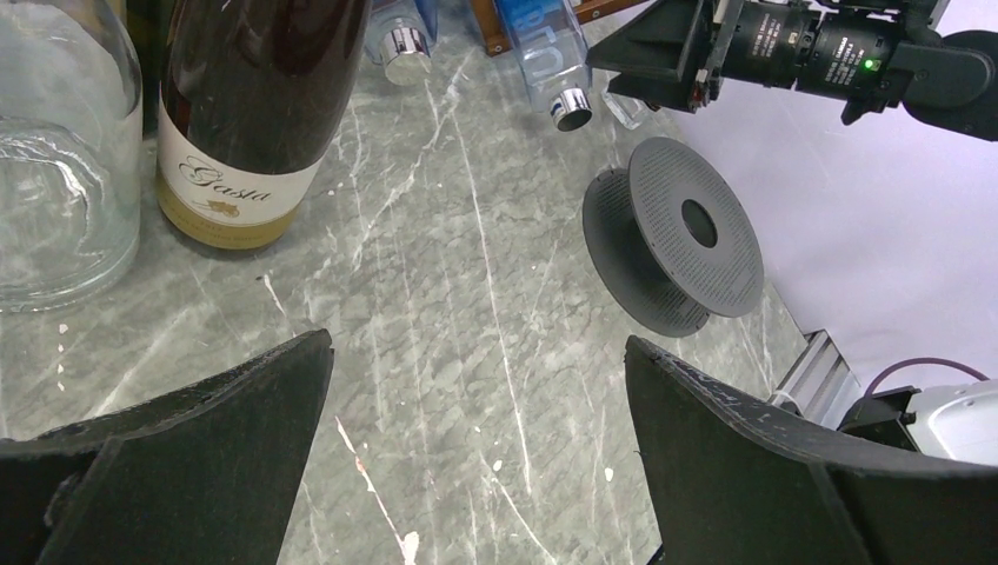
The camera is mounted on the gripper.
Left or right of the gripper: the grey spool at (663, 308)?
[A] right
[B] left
[A] right
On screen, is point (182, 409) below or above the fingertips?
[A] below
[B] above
[A] below
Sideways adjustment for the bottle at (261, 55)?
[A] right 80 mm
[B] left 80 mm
[B] left 80 mm
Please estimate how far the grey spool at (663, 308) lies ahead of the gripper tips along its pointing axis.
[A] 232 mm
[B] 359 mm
[A] 232 mm
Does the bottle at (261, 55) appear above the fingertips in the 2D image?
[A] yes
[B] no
[A] yes
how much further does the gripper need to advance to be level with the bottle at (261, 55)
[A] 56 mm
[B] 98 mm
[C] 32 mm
[B] 98 mm
